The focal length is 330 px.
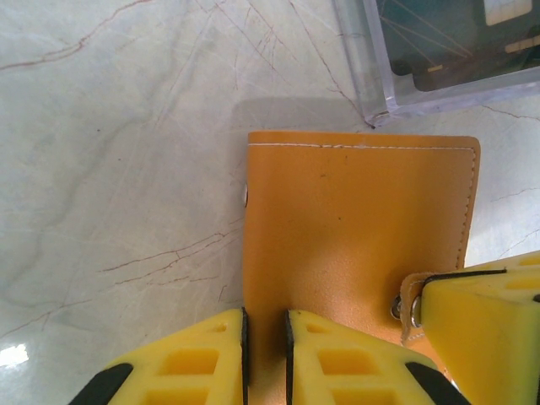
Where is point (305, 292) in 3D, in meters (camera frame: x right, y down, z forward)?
(0.011, 0.023, 0.088)

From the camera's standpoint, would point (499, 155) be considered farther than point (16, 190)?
Yes

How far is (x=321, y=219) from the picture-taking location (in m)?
0.084

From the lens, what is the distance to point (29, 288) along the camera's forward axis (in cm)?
7.5

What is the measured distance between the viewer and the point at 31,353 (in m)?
0.078

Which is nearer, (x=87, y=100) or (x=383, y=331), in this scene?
(x=87, y=100)

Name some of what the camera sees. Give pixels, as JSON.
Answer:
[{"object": "credit cards", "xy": [447, 38]}]

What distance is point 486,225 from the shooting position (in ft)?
0.457

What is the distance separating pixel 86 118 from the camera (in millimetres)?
73

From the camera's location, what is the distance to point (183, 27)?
78 millimetres

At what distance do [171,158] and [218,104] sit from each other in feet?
0.059

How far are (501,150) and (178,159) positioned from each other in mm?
129

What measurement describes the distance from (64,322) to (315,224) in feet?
0.216

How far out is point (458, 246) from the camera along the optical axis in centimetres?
10.5

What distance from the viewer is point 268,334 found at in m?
0.087

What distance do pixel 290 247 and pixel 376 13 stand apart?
0.075 meters

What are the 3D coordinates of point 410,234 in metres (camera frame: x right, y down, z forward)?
(0.042, 0.009, 0.096)

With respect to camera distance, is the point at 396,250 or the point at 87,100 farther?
the point at 396,250
